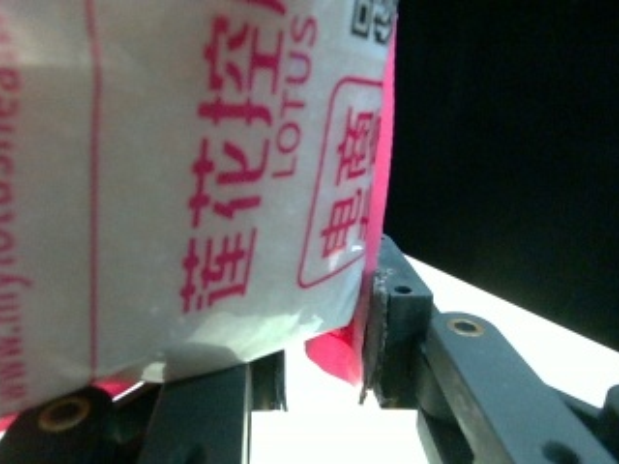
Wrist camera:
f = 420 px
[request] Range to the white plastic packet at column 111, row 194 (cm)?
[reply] 4.6 centimetres
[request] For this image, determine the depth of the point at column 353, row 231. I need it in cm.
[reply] 7.1 centimetres
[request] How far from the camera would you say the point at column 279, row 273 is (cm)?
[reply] 6.4 centimetres
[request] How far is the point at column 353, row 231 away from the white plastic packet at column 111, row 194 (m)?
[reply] 0.039 metres
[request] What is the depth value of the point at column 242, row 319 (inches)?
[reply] 2.5 inches
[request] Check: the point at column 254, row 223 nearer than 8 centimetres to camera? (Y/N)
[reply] Y
